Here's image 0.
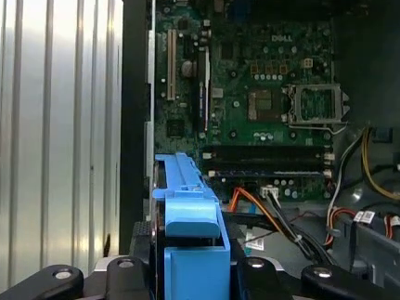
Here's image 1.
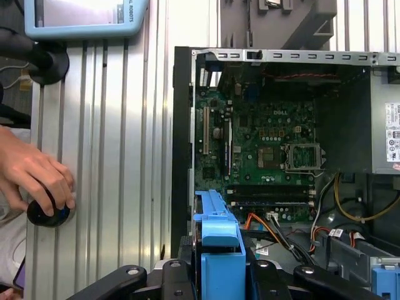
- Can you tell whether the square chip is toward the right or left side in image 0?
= right
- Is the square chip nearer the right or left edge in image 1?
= right
